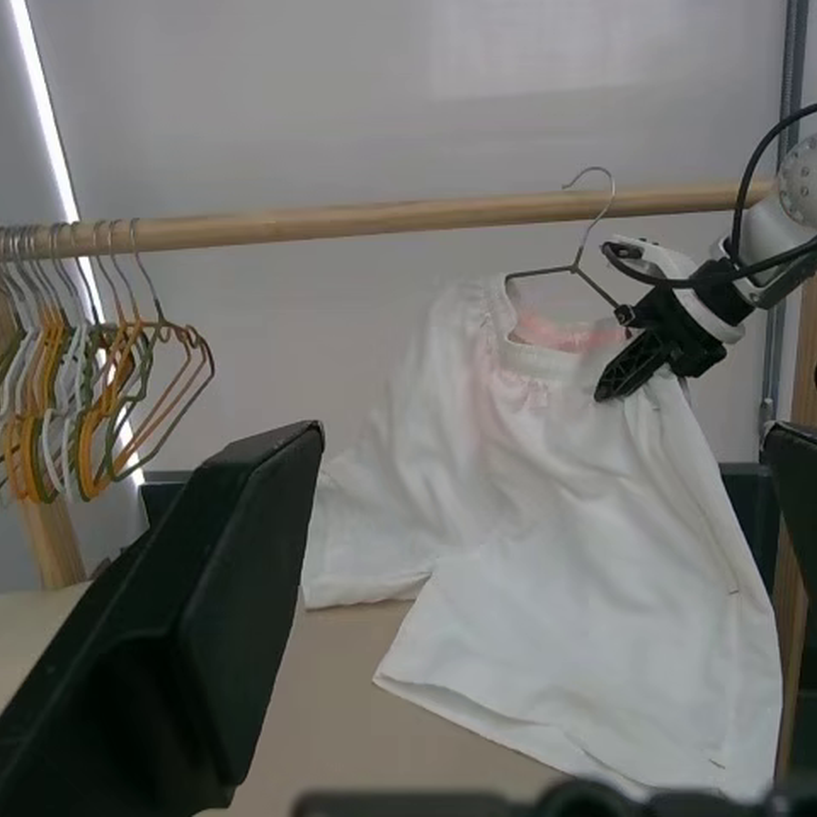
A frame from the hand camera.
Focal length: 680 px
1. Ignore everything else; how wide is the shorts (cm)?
38.2
